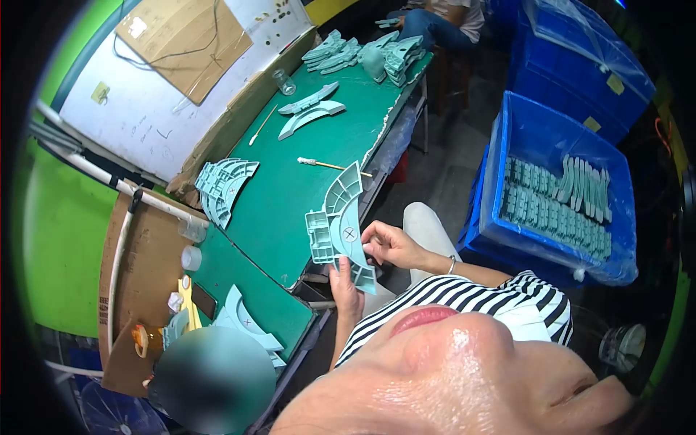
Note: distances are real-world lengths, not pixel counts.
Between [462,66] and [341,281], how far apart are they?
1.615 metres

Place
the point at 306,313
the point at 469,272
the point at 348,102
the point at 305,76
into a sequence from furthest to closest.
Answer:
the point at 305,76, the point at 348,102, the point at 306,313, the point at 469,272

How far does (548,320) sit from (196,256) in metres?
0.935

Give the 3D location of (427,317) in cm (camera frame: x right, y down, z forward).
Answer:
(3.6, 4.9, 10.1)

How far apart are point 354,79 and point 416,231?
1.978ft

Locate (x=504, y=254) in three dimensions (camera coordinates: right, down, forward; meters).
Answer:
(0.568, 0.128, 0.709)

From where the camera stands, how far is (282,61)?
695 millimetres

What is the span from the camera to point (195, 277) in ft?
2.197

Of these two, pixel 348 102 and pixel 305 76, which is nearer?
pixel 348 102

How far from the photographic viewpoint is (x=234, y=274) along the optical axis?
61.8 centimetres

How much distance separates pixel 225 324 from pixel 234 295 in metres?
0.096

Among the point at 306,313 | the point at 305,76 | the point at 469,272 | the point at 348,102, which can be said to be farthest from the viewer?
the point at 305,76

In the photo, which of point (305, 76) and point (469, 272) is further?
point (305, 76)

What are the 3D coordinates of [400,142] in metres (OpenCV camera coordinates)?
(0.167, -0.298, 0.805)

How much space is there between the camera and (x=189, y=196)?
658 mm

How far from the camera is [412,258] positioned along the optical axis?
37.5 centimetres

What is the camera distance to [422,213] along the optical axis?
2.422 ft

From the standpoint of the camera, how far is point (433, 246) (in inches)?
25.80

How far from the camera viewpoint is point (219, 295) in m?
0.611

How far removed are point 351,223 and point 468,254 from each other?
0.730m

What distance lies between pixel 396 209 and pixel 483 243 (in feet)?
1.948

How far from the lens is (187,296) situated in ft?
2.111
